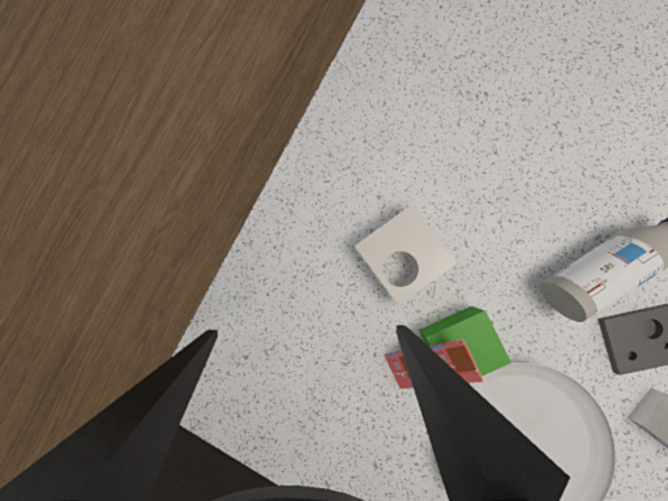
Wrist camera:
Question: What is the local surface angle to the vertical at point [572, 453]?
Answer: about 90°

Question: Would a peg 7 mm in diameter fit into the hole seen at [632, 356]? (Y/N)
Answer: Y

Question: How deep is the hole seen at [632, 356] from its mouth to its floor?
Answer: about 8 mm

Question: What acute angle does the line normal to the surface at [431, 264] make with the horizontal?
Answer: about 90°

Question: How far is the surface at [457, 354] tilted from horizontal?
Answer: about 34°

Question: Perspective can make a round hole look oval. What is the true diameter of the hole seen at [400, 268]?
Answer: about 48 mm

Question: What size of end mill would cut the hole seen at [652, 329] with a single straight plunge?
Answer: about 27 mm

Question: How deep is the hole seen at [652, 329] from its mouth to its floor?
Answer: about 9 mm

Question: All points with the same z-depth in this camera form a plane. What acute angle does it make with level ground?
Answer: about 4°

